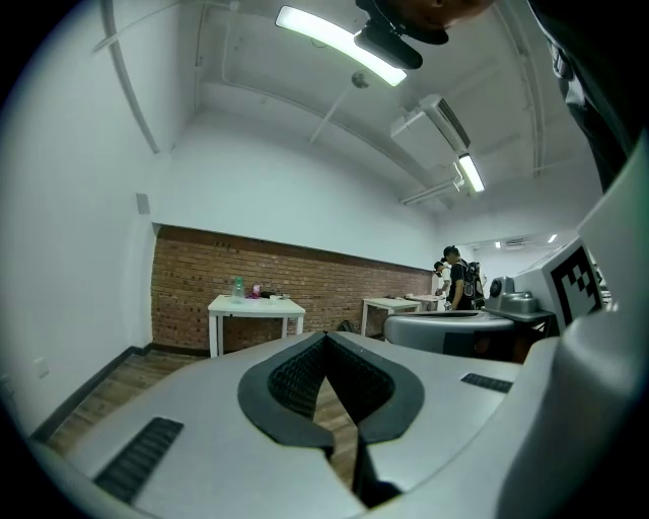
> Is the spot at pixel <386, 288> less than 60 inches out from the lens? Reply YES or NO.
NO
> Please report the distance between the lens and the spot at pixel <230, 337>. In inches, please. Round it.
About 60 inches
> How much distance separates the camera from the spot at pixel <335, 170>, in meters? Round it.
About 2.26 meters
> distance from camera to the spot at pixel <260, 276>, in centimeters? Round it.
About 176 centimeters
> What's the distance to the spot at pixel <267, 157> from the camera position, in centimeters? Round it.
About 175 centimeters
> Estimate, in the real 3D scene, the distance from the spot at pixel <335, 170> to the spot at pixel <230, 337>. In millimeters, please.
About 2750 millimeters
